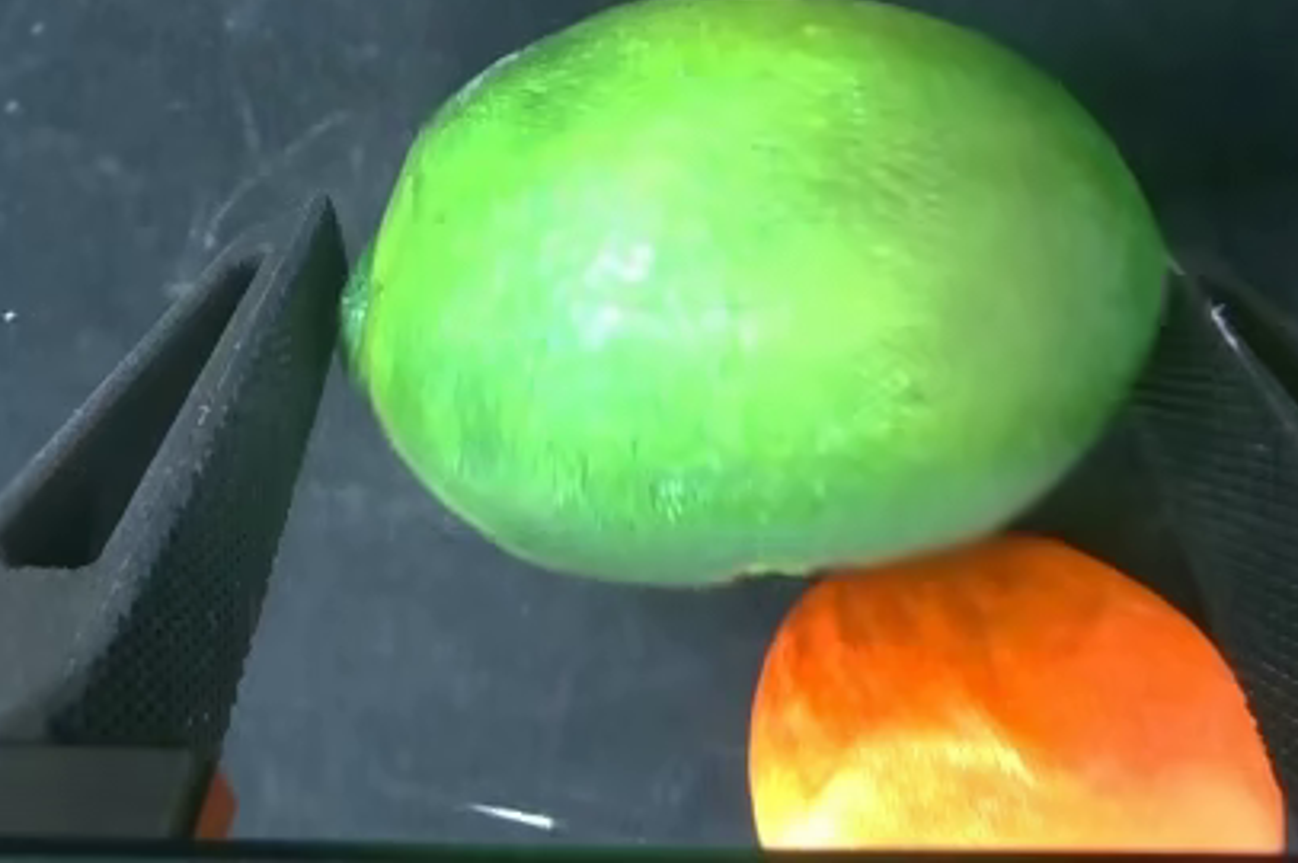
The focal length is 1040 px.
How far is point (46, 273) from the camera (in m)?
0.152
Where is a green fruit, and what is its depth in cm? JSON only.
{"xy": [759, 289], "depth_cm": 8.5}
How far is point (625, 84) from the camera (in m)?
0.090
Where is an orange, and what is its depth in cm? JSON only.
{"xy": [1002, 704], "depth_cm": 13.3}
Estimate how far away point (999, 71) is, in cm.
9.5
